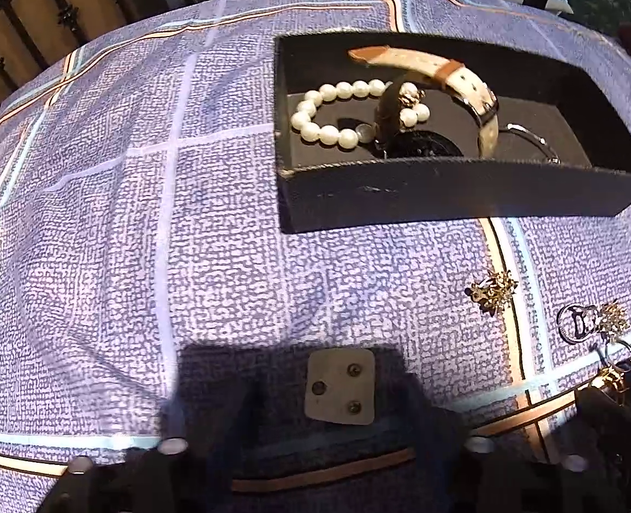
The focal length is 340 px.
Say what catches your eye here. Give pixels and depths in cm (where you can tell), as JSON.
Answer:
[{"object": "pearl bracelet", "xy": [328, 110]}, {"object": "cream strap watch", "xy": [459, 77], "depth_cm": 10.4}, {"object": "black open box", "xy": [459, 196], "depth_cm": 12.9}]

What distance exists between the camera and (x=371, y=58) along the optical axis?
12.1 centimetres

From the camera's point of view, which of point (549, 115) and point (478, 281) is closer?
point (478, 281)

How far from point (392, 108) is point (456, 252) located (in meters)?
0.072

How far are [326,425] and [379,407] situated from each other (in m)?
0.021

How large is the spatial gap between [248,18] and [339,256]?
23.4 cm

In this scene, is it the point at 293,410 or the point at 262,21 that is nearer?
the point at 293,410

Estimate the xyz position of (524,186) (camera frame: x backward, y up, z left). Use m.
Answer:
(-0.124, 0.033, -0.090)

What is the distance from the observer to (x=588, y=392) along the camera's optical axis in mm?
104

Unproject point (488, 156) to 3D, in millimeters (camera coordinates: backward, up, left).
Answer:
(-119, 42, -69)

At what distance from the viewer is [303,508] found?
94 mm

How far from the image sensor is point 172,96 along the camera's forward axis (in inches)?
7.28

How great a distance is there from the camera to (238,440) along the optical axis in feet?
0.282

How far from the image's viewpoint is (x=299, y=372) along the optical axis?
0.119 meters

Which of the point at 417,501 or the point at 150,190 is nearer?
the point at 417,501

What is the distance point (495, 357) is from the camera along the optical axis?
119mm

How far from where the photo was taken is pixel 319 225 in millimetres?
142

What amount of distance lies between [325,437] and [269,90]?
0.185m
